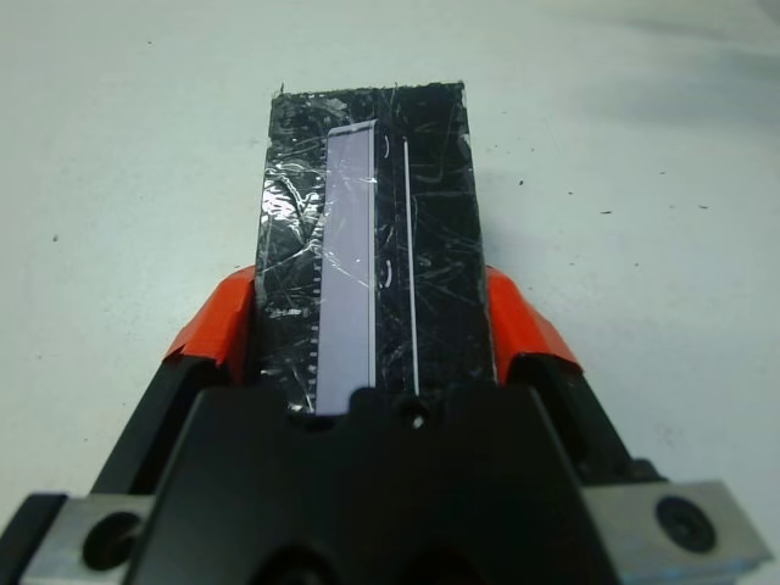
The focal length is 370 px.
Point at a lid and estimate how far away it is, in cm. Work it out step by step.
Location: (367, 233)
Edges: (257, 256), (481, 242)
Size in pixels = sqrt((481 - 257)**2 + (256 - 242)**2) = 224 px
Actual size ~ 6.6 cm
Depth = focal length * actual size / size in pixels = 370 * 6.6 / 224 = 10.9 cm
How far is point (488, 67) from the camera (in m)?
0.202
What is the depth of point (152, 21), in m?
0.229
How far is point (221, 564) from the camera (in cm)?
4.2
